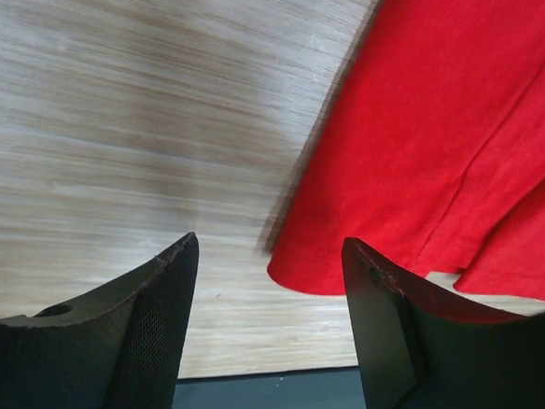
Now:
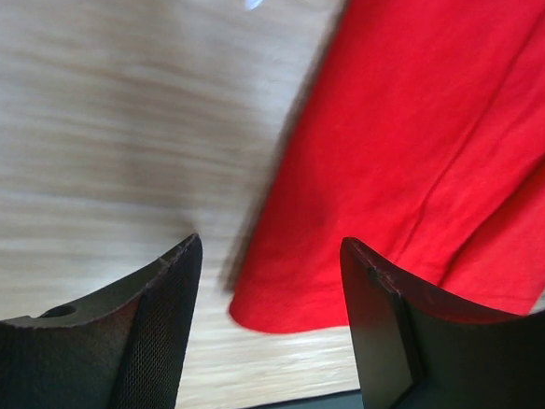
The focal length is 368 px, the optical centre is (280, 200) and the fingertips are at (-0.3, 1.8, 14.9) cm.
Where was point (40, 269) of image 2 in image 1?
[99, 217]
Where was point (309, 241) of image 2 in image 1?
[349, 203]
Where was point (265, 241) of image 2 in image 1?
[306, 202]
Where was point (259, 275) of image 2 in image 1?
[300, 236]
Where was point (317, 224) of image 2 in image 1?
[359, 187]
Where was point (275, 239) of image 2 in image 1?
[317, 200]
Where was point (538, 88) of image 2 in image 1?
out of view
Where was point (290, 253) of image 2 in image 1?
[332, 214]
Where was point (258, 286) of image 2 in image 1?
[298, 246]
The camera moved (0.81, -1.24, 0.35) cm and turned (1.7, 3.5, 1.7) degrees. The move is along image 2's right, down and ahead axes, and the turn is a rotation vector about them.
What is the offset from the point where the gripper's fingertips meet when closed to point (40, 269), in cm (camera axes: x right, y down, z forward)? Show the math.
In image 1: (99, 217)
Lens distortion: small
Corrected for the turn = (99, 217) rotated by (-1.7, -3.5, -1.7) degrees = (71, 235)
Shift in y = 235 - 269 = -34 px
Pixels from centre = 235 - 200 = 35 px
Depth = (focal length · move down - pixels from centre · move ahead) / shift = (368 · (-1.24) - 35 · 0.35) / (-34) = (-456.32 - 12.25) / (-34) = -468.57 / (-34) = 13.8 cm
Right of the camera = (x - centre x) · depth / focal length = (40 - 280) · 13.8 / 368 = -9.0 cm
Down from the camera = (y - centre y) · depth / focal length = (269 - 200) · 13.8 / 368 = 2.6 cm
From the fingertips = (right, down, depth) - fingertips = (-9.0, 2.6, 13.8) - (-0.3, 1.8, 14.9) = (-8.7, 0.8, -1.1) cm
Between the fingers? no
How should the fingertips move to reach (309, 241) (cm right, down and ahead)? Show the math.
In image 1: (349, 203)
Lens distortion: small
Corrected for the turn = (349, 203) rotated by (-1.7, -3.5, -1.7) degrees = (326, 212)
Shift in y = 212 - 241 = -29 px
Pixels from centre = 212 - 200 = 12 px
Depth = (focal length · move down - pixels from centre · move ahead) / shift = (368 · (-1.24) - 12 · 0.35) / (-29) = (-456.32 - 4.2) / (-29) = -460.52 / (-29) = 15.9 cm
Right of the camera = (x - centre x) · depth / focal length = (309 - 280) · 15.9 / 368 = 1.3 cm
Down from the camera = (y - centre y) · depth / focal length = (241 - 200) · 15.9 / 368 = 1.8 cm
From the fingertips = (right, down, depth) - fingertips = (1.3, 1.8, 15.9) - (-0.3, 1.8, 14.9) = (1.6, 0.0, 1.0) cm
Between the fingers? maybe
